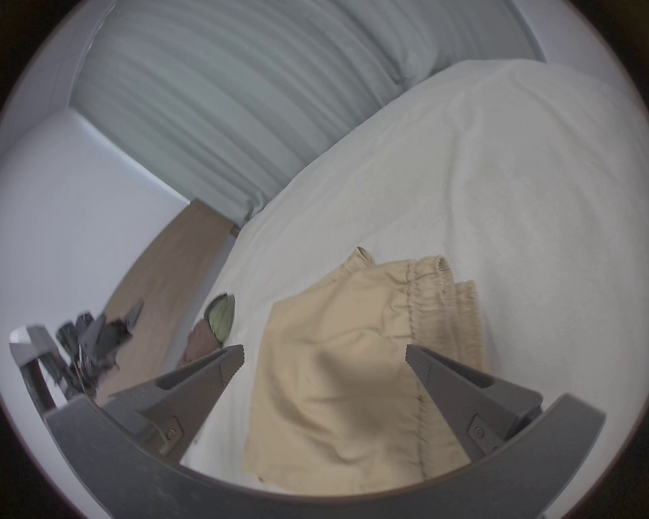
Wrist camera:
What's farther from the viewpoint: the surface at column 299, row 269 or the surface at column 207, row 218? The surface at column 207, row 218.
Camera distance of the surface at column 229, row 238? 127.9 cm.
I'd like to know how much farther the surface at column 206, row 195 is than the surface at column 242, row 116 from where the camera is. 33.1 cm.
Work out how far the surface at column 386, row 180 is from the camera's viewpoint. 30.4 cm.
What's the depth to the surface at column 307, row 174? 87.4 cm.
